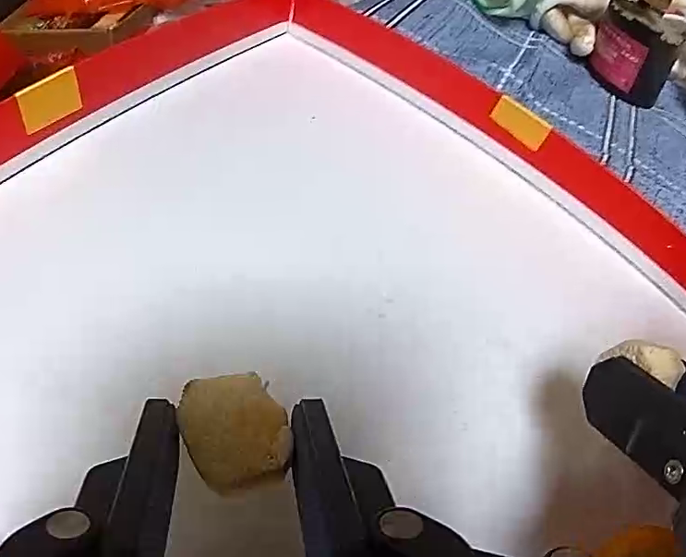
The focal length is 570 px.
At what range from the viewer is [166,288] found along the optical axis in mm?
165

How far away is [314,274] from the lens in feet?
0.594

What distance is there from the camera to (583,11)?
335 millimetres

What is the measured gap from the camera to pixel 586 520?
0.150 meters

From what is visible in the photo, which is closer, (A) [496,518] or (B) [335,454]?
(B) [335,454]

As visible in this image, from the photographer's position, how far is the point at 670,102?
34.7 centimetres

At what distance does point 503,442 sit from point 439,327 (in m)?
0.042

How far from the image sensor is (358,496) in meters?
0.089

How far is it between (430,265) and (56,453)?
13.2cm

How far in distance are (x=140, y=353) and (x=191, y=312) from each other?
2.0cm

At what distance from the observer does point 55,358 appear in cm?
14.3

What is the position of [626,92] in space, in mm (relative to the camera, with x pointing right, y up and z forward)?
(188, 116, 324)

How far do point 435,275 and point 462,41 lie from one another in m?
0.193

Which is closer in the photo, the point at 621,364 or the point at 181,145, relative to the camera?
the point at 621,364

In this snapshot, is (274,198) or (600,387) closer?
(600,387)

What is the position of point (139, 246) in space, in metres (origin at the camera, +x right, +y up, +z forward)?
(-0.064, 0.010, 0.172)

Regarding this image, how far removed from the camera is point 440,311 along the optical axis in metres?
0.184

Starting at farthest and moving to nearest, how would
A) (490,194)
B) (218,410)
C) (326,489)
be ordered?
(490,194) → (218,410) → (326,489)

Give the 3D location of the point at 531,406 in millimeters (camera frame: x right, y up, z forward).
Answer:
(60, -40, 170)

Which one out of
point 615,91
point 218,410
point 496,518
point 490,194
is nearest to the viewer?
point 218,410

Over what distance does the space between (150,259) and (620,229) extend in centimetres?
18.6

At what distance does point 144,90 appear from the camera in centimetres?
20.9

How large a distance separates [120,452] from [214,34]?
0.177 metres
